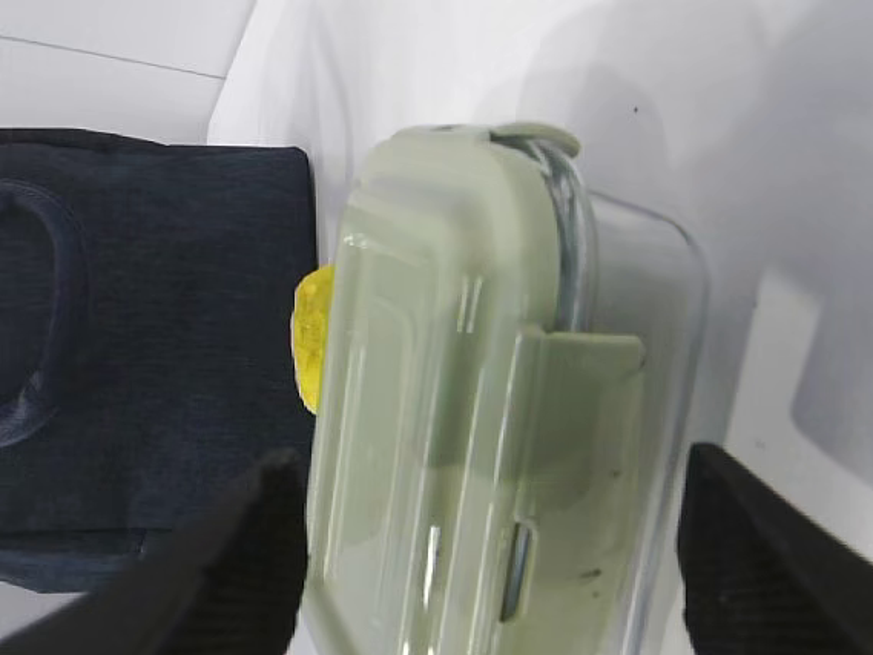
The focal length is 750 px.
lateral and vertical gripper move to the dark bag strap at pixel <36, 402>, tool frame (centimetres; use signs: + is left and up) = [17.5, -7.3]
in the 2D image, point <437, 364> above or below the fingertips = above
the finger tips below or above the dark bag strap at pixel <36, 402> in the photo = below
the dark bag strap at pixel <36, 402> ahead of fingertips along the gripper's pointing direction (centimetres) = 16.8
